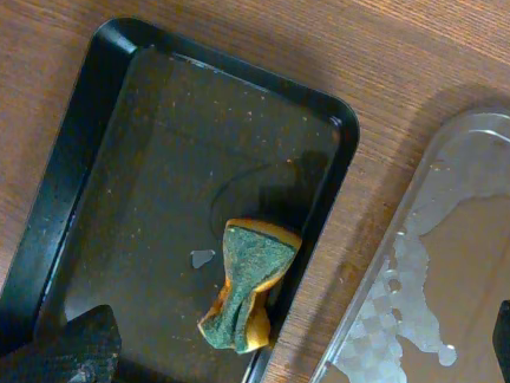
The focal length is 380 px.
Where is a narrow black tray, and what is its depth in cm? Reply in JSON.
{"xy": [119, 188], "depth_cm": 29.4}
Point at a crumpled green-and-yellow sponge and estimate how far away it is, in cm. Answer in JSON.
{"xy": [244, 285], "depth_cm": 26.7}
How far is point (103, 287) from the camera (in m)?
0.298
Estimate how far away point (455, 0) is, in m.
0.285
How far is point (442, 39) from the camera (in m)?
0.287
